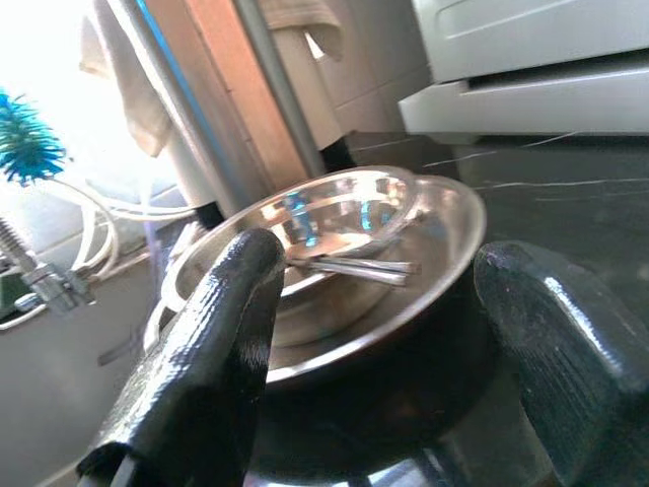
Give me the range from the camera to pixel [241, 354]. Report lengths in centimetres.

6.6 centimetres, roughly.

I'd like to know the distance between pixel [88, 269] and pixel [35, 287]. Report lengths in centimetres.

I'd say 4.8 centimetres.

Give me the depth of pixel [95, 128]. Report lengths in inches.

Estimated at 21.8 inches.

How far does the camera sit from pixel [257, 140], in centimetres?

Depth: 36.2 centimetres.

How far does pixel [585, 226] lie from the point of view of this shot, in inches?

I'd estimate 8.5 inches.

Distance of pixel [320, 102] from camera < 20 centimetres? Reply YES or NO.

NO.

